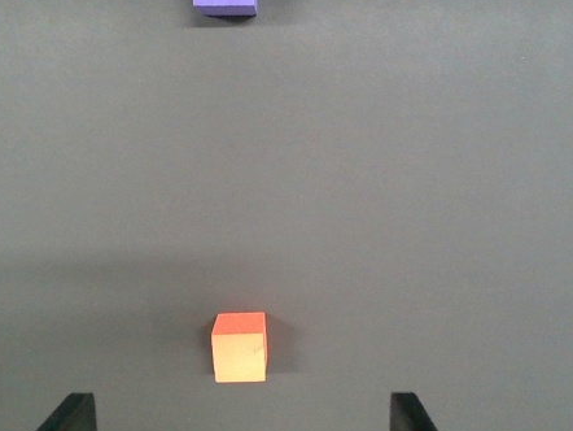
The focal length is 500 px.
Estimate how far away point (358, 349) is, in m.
0.640
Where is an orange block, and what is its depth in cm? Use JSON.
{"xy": [239, 335], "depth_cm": 57.8}
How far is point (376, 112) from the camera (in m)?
0.566
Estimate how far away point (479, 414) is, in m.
0.657
